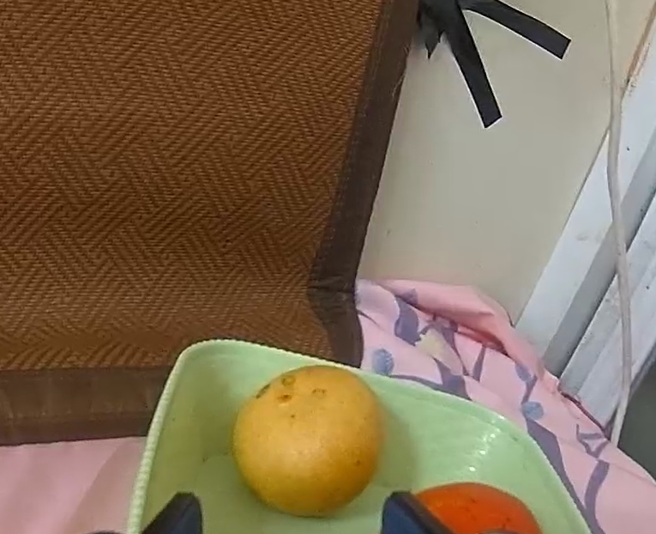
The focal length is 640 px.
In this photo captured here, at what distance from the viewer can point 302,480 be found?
0.236 m

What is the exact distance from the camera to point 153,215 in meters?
0.334

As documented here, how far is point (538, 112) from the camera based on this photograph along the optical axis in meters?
0.487

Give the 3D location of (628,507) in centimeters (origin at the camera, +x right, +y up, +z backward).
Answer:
(19.7, -14.8, -35.9)

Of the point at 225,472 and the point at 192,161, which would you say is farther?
the point at 192,161

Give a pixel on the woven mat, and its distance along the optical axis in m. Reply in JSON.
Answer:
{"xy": [47, 111], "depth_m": 0.277}

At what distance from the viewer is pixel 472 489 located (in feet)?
0.700

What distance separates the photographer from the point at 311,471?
0.773ft

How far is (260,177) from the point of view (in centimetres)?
35.4

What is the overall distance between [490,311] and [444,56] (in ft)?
0.642

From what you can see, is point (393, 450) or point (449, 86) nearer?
point (393, 450)

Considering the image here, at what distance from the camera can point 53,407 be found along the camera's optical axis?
0.267m

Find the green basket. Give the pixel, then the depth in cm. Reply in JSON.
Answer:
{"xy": [492, 433], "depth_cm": 30.2}

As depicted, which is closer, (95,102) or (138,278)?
(95,102)

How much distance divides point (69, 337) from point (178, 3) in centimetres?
17.7

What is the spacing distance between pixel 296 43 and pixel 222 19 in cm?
4.4

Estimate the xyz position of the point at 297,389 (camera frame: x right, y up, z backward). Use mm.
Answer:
(-12, -49, -255)

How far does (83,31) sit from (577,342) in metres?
0.500

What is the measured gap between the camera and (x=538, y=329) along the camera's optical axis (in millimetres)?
590
